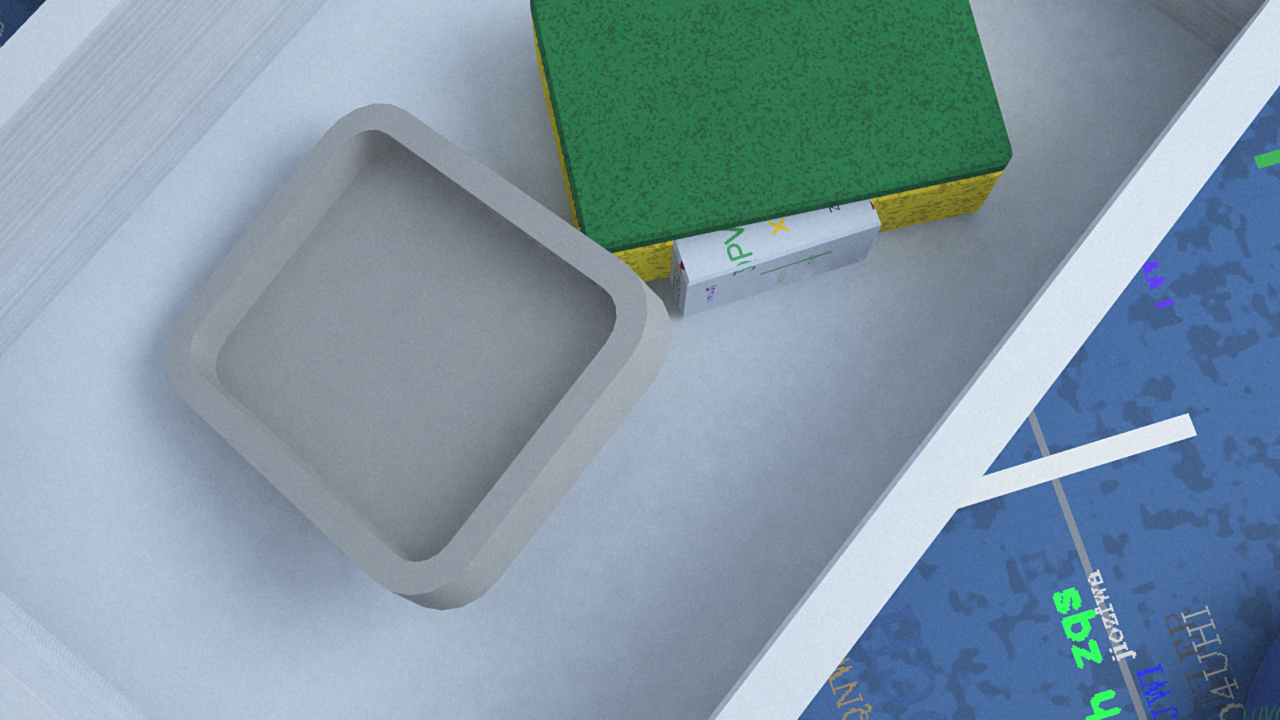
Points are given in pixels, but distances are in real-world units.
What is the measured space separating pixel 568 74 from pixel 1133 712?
188mm

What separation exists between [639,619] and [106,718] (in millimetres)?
114

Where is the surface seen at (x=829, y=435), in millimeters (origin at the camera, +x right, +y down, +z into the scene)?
(43, 17, 396)

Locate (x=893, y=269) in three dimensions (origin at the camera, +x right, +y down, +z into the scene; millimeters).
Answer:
(59, -21, 405)

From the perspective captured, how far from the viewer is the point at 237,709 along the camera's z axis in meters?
0.38

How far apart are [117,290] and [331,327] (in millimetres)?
57

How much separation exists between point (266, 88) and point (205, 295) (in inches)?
2.26

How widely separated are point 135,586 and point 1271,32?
0.27 meters

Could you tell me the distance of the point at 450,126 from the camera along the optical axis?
41.3 cm

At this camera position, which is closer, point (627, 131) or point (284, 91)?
point (627, 131)

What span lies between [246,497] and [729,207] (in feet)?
0.42

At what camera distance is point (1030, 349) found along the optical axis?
12.87 inches

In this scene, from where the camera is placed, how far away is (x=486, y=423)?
1.173 ft

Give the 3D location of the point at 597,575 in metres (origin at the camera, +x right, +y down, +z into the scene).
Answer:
(-0.009, 0.048, 0.388)

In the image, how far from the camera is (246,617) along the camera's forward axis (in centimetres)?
38.5

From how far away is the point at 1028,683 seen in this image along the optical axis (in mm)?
386

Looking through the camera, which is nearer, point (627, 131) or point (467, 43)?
point (627, 131)

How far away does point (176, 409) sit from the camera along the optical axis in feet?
1.30

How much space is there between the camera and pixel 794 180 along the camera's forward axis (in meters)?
0.37

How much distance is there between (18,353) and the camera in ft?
1.31

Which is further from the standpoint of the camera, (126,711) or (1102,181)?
(1102,181)
